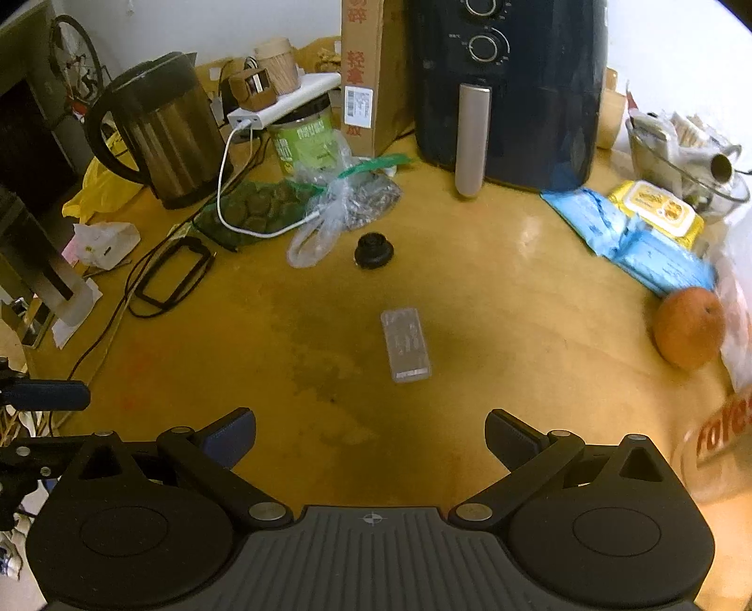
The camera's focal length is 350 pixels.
Q: When the kettle is moved to the air fryer, does it go right or left in the photo?
A: right
Q: What vertical direction in the picture is the kettle from the black knob, up or down?
A: up
Q: Horizontally in the image, is the kettle on the left or the right of the black knob?
A: left
Q: Which vertical direction in the frame gets the black knob over to the air fryer?
A: up
Q: With the gripper camera view in mind, would the black knob be narrower than 8 cm? (yes/no)
A: yes
